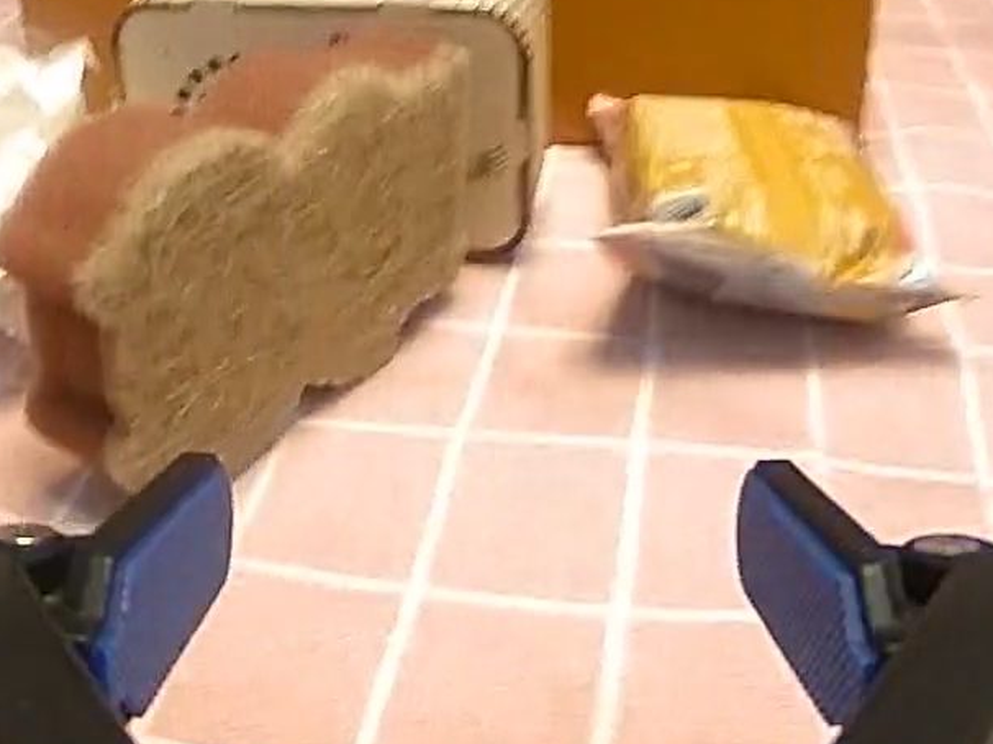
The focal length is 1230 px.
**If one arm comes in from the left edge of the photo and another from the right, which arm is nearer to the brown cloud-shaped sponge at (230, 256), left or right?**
left

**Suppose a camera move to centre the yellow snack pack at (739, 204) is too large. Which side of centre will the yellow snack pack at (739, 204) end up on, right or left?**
left

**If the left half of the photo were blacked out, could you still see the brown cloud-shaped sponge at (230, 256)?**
no

